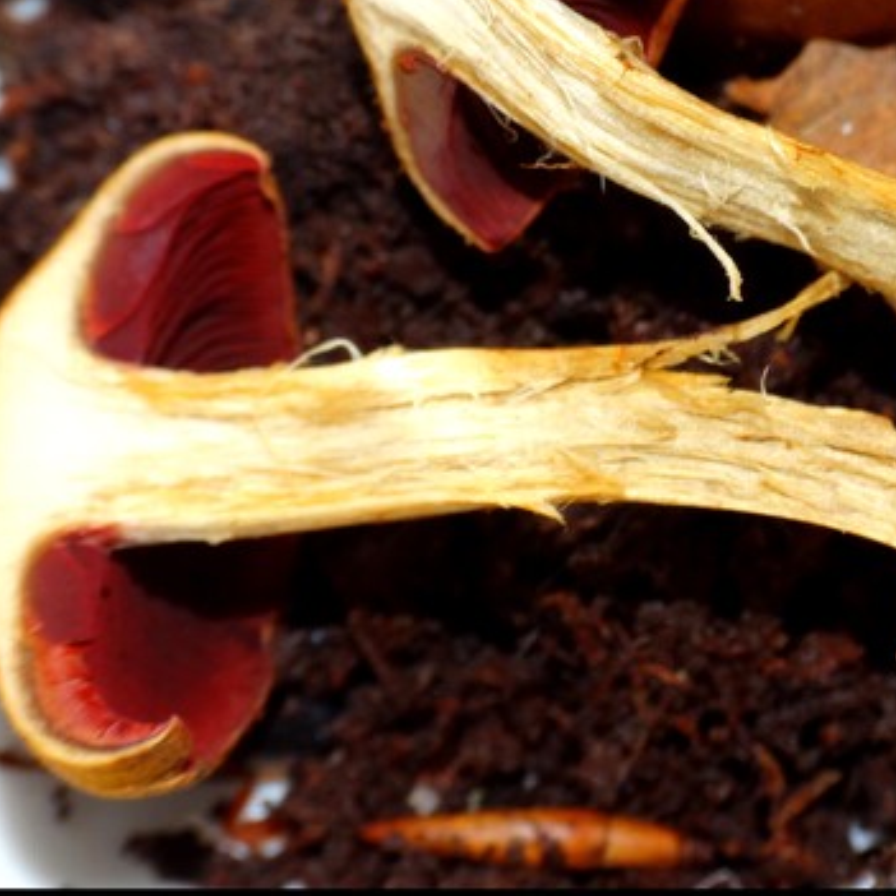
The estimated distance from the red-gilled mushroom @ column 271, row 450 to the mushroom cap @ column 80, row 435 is 1cm.
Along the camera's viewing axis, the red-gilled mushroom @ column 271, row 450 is 11cm out.
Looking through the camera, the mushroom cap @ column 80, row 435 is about 11cm away.
